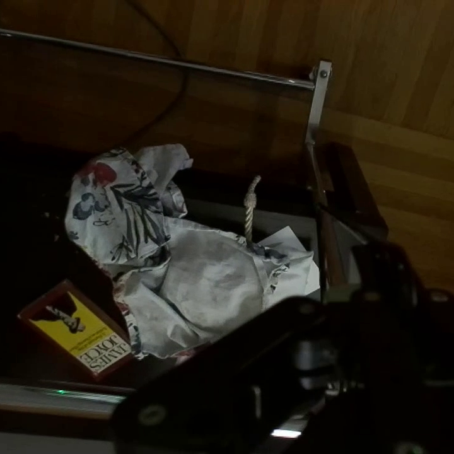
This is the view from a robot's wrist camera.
longest side of the yellow book: 18.7cm
